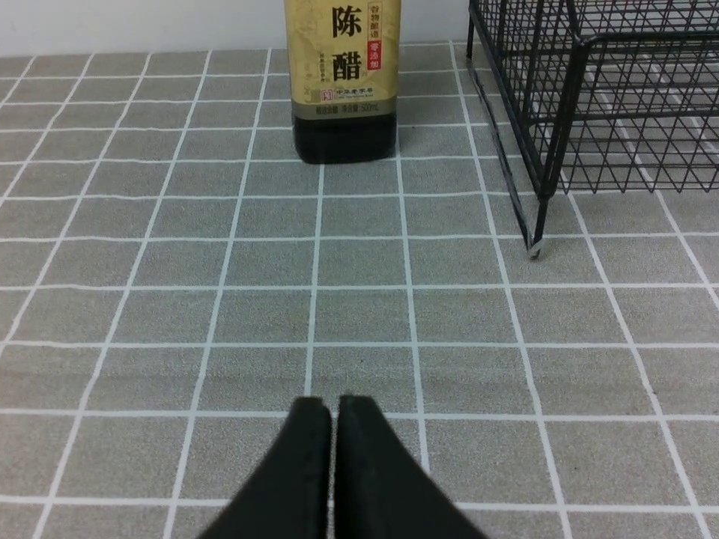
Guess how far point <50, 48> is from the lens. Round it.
approx. 54 cm

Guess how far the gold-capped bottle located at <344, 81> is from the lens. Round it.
approx. 38 cm

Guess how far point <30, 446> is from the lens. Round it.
approx. 27 cm

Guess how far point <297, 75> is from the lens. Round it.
approx. 38 cm

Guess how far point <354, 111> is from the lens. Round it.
approx. 39 cm

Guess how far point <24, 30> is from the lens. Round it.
approx. 53 cm

